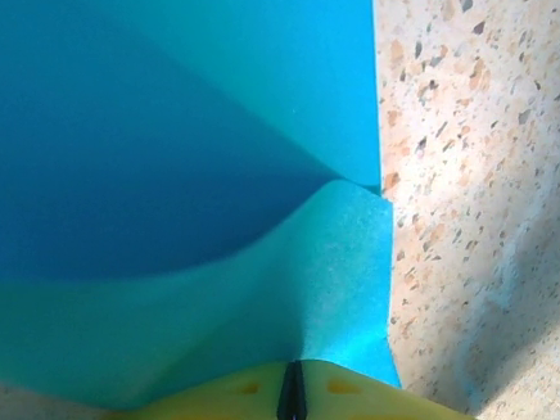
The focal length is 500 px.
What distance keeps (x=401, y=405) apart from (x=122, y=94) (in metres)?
0.056

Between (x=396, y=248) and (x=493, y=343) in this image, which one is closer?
(x=396, y=248)

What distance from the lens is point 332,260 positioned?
0.281 ft

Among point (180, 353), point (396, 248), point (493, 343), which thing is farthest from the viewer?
point (493, 343)

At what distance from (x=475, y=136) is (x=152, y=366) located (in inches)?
2.94

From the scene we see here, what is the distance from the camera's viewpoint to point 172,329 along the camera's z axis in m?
0.070

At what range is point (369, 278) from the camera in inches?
3.74

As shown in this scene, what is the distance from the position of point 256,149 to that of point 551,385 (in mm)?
236

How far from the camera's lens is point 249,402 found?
72mm

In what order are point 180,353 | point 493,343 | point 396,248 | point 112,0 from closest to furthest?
point 112,0, point 180,353, point 396,248, point 493,343

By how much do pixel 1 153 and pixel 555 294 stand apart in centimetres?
18.7

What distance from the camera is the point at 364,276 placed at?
0.094 meters

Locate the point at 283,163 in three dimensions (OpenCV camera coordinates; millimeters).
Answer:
(0, -7, 70)

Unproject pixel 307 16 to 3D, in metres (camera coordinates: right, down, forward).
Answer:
(0.004, -0.025, 0.063)

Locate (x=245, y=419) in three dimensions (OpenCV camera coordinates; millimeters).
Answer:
(-5, 28, 68)

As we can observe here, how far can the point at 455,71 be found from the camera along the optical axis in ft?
0.287

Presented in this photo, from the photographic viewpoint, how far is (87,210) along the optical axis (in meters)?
0.055

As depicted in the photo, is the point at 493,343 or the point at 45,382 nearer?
the point at 45,382

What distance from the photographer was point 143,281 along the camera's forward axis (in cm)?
6.4

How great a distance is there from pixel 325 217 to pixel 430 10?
0.119 feet

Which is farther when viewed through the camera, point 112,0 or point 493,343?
point 493,343

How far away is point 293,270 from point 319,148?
0.80 inches

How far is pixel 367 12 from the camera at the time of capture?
0.069 meters
